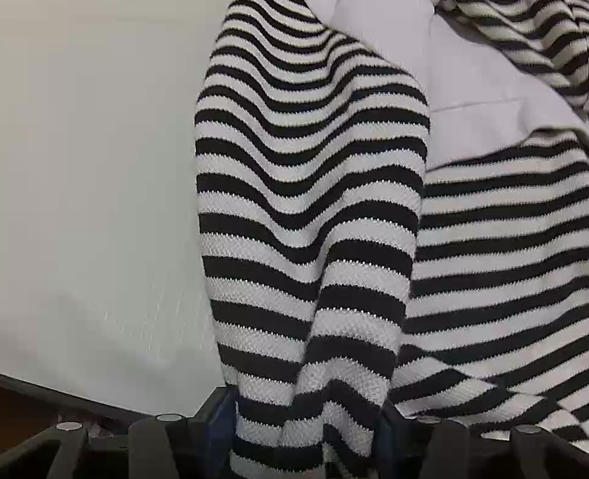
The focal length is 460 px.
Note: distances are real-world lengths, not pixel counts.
Straight-line distance, the spot at (124, 37) to the spot at (164, 386): 7.9 inches.
Of the spot at (124, 37) and the spot at (164, 386), the one farther from the camera is the spot at (124, 37).
The distance between the camera and the spot at (132, 113) comes out to 8.8 inches.
The spot at (125, 36) sits 9.6 inches from the camera.
The scene depth at the spot at (501, 201) is 8.5 inches.
The depth of the spot at (568, 403) is 6.6 inches.
The camera sees the spot at (229, 190) at a depth of 7.0 inches.
